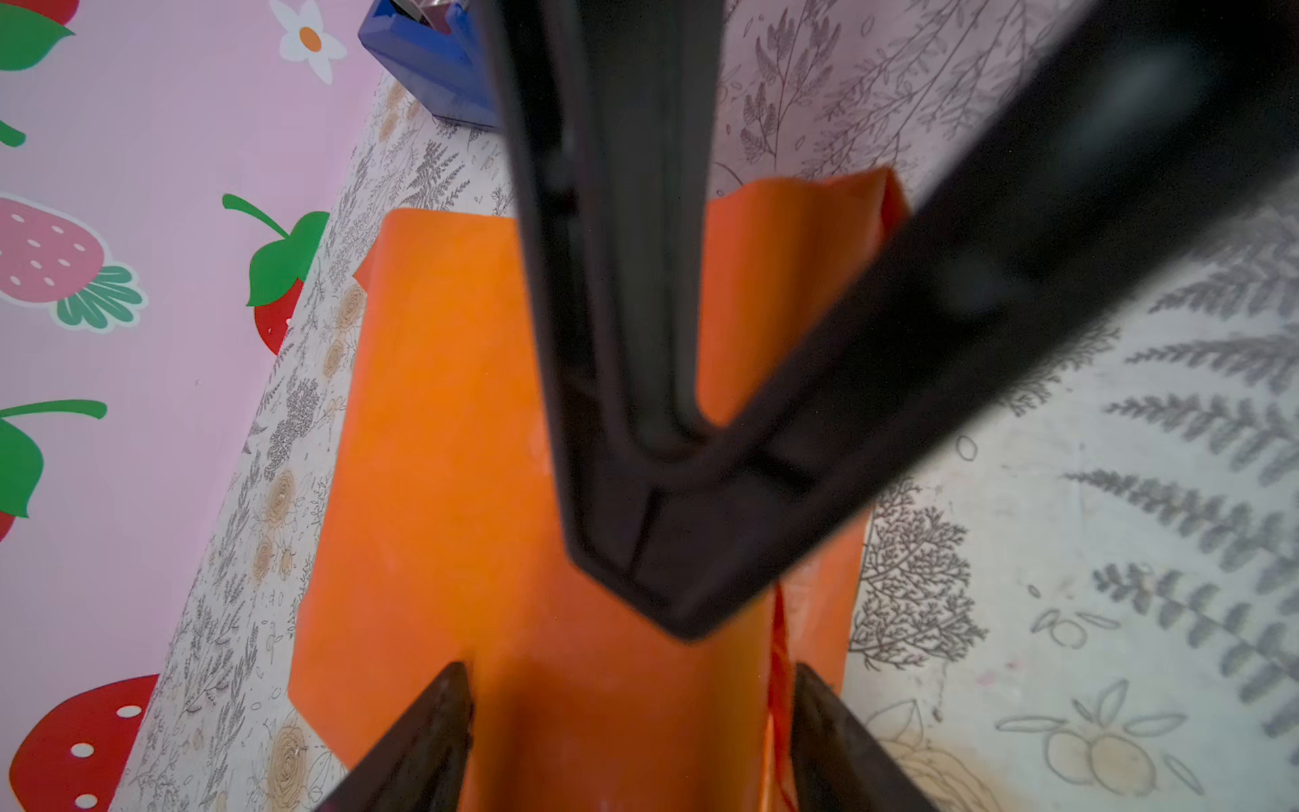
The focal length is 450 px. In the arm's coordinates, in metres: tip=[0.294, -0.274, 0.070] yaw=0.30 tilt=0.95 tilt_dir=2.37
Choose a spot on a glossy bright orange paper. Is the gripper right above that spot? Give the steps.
Glossy bright orange paper: pixel (620, 717)
Going straight down, the gripper lands at: (626, 689)
Error right in the picture ≈ 0.009 m
Error up in the picture ≈ -0.001 m
Picture right, in the arm's axes = (cos(yaw), sin(yaw)) = (cos(0.30), sin(0.30)) = (0.955, 0.296)
Picture up, in the arm's axes = (-sin(yaw), cos(yaw)) = (-0.296, 0.955)
Move = error right · picture right + error up · picture up = 0.009 · (0.955, 0.296) + (-0.001) · (-0.296, 0.955) = (0.009, 0.002) m
Target = tip + move = (0.294, -0.274) + (0.009, 0.002) = (0.303, -0.272) m
Length of the move = √(0.009² + 0.002²) = 0.009 m
Lined up (within 0.02 m)? 0.009 < 0.02, so yes
